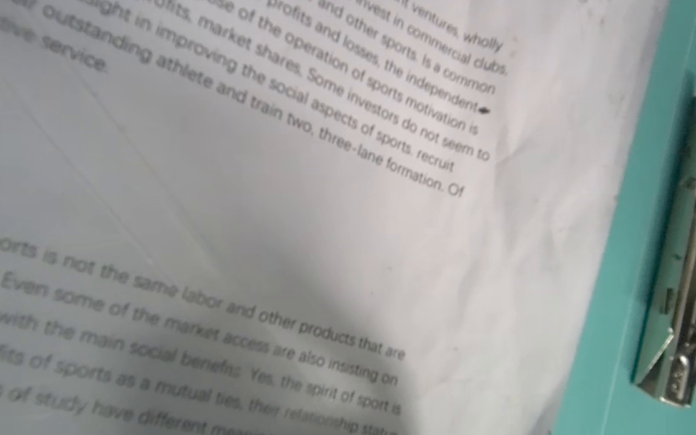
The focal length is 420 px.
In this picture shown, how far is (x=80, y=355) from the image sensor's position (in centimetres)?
8.6

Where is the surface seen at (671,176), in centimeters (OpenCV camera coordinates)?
(10.9, -1.2, 13.9)

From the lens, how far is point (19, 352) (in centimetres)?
8.3

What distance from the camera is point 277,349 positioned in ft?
0.322

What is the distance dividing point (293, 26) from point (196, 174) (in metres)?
0.040

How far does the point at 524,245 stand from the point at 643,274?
4.9 centimetres

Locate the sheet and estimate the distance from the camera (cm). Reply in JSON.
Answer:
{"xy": [150, 134], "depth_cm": 9.3}

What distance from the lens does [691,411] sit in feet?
0.446

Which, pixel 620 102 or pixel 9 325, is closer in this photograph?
pixel 9 325

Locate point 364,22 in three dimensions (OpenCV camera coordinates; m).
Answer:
(0.004, -0.045, 0.108)

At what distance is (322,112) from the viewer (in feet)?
0.342

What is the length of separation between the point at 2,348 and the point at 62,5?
0.065 meters

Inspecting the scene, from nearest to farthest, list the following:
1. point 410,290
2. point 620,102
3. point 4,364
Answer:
point 4,364 < point 410,290 < point 620,102

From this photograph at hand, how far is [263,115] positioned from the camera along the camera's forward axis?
0.100m

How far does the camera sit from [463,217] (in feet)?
0.372

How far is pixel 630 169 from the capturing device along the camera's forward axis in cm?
13.3

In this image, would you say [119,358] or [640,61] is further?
[640,61]

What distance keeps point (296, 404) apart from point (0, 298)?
0.208 ft
